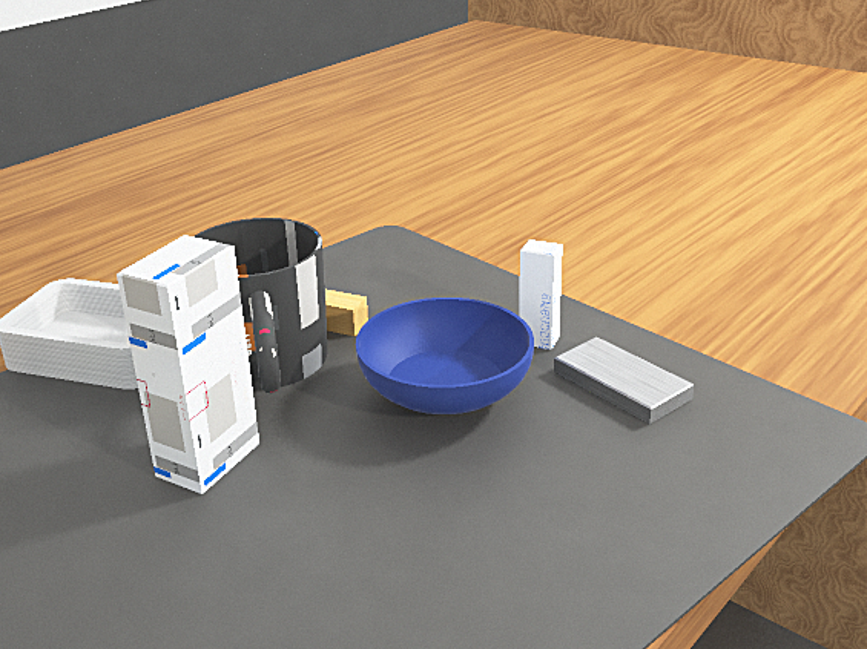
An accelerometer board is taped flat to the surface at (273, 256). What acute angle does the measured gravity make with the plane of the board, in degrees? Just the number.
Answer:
2
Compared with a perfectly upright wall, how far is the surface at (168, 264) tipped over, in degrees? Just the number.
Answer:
90
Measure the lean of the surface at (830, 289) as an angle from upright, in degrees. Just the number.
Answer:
90
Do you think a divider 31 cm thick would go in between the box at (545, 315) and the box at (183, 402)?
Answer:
No.
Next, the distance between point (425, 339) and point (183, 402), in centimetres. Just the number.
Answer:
15
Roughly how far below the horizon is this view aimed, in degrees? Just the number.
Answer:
29
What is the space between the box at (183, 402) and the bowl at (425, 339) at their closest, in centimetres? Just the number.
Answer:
5
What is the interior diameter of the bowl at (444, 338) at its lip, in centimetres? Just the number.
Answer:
8
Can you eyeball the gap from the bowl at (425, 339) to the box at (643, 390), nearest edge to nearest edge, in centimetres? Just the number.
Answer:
2
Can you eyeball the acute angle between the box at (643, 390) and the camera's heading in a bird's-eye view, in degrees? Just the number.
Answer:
39
